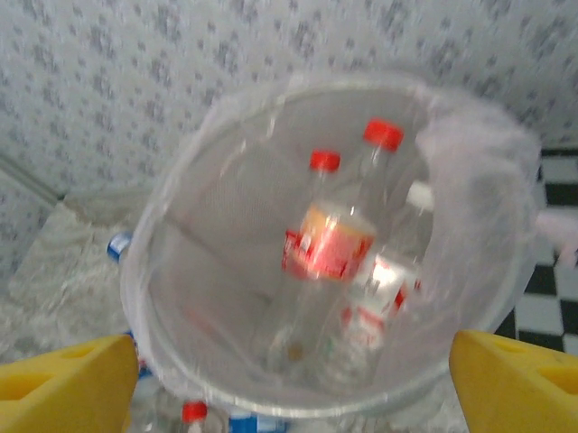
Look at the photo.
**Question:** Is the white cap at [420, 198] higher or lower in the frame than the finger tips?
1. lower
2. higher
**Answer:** 2

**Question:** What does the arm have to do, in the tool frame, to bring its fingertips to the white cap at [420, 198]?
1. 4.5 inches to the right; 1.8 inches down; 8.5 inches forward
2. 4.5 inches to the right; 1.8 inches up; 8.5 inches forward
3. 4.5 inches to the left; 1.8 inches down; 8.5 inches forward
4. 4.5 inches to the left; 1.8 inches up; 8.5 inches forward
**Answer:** 1

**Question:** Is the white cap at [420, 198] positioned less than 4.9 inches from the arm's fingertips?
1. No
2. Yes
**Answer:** 1

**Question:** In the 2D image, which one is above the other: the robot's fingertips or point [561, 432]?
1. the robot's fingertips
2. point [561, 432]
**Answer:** 1

